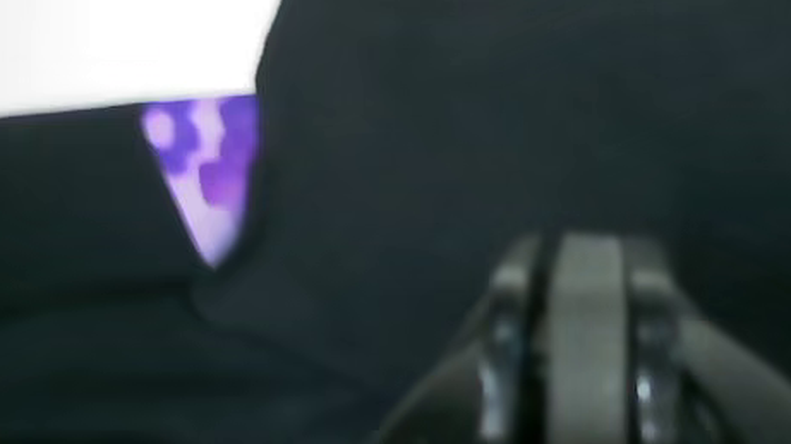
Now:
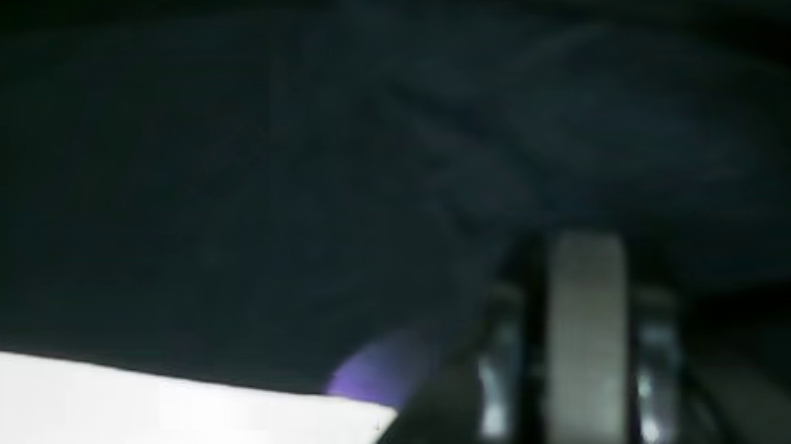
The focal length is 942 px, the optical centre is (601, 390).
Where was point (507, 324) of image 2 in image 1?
on the gripper
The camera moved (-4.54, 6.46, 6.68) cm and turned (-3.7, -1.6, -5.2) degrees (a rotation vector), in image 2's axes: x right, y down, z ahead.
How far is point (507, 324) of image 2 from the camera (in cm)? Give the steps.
In image 1: it moves with the camera, so can't triangulate
Depth ~ 10.0 cm
